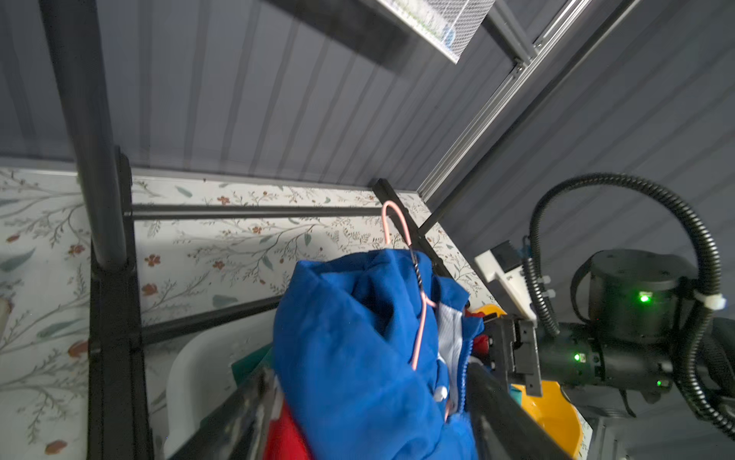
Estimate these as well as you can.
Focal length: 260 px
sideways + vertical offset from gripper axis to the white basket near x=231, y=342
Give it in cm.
Left 12.4cm, then down 10.3cm
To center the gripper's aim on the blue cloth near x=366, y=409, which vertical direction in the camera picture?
Down
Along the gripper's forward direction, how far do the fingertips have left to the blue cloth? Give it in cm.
~2.8cm
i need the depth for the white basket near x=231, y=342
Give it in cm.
~23.4cm
